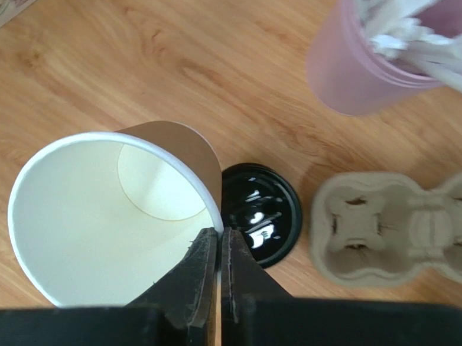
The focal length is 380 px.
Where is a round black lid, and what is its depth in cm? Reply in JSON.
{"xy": [260, 209], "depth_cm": 33.5}
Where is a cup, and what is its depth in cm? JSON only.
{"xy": [113, 205], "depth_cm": 20.1}
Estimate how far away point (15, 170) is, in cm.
41.7
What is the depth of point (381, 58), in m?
0.24
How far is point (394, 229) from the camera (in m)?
0.36
